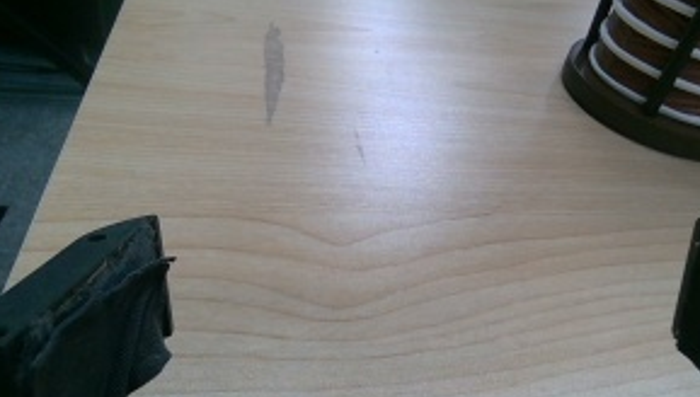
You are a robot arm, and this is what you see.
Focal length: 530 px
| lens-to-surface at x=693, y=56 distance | 21.9 cm. |
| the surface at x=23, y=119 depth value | 119.3 cm. |
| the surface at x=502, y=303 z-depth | 15.9 cm. |
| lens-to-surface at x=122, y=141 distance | 19.6 cm. |
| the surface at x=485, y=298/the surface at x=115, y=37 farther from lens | The surface at x=115, y=37. |
